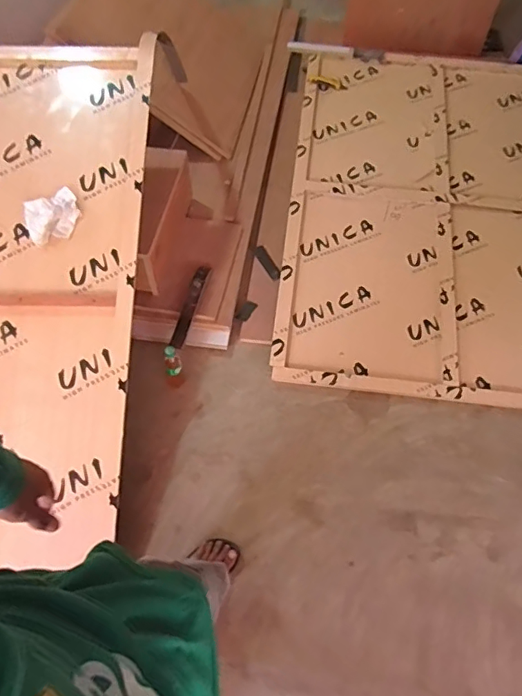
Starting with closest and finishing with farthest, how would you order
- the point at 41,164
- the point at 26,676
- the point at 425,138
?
the point at 26,676
the point at 41,164
the point at 425,138

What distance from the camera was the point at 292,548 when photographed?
1371mm

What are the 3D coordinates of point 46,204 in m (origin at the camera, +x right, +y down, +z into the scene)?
(-0.642, -0.428, 1.478)

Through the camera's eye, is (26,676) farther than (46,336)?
No

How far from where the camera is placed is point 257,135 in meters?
2.34

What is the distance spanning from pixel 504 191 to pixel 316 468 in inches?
54.18

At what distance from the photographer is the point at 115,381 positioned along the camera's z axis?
136.8 cm

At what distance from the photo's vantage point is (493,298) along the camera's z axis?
1792 mm

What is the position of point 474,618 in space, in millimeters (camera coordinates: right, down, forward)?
(538, 683, 1246)

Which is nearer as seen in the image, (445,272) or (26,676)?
(26,676)

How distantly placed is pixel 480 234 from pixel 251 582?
1.48 metres

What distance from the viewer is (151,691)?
336 mm

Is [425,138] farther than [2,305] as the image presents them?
Yes

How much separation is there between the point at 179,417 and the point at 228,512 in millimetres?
356

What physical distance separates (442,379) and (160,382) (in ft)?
3.05

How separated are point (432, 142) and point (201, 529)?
5.895ft

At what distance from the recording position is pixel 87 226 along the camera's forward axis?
1.46 meters

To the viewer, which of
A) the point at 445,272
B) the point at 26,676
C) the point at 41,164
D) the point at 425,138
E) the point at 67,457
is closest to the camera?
the point at 26,676

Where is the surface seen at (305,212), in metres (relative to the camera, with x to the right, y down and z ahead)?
(0.175, -0.529, 1.931)

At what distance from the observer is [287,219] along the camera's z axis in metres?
1.92

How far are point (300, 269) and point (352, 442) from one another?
0.67 meters

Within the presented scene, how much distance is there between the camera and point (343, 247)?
188.0 cm

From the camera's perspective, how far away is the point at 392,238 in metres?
1.90
